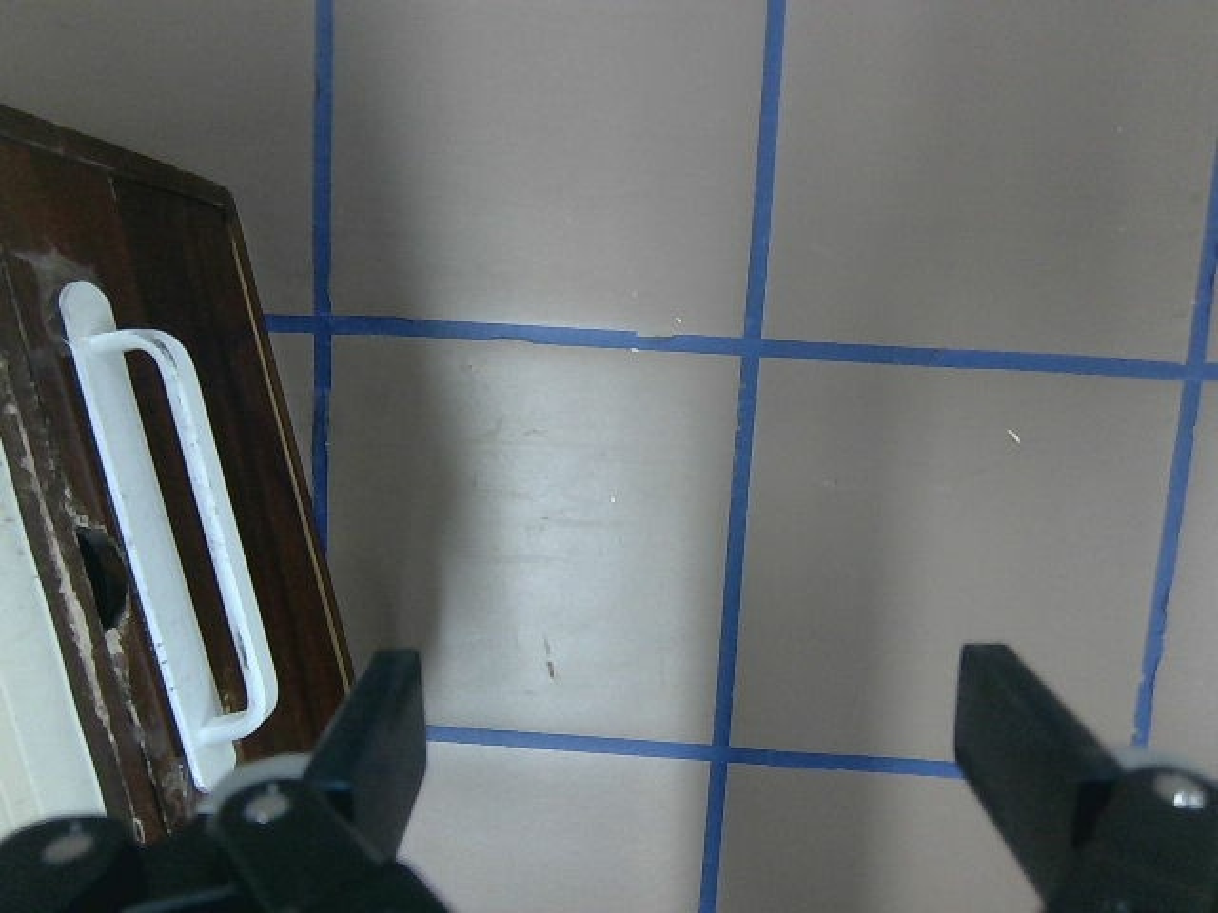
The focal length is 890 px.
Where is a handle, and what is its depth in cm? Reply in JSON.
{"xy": [210, 731], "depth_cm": 35.3}
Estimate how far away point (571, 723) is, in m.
0.524
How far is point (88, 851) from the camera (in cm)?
9.2
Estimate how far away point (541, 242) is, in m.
0.488
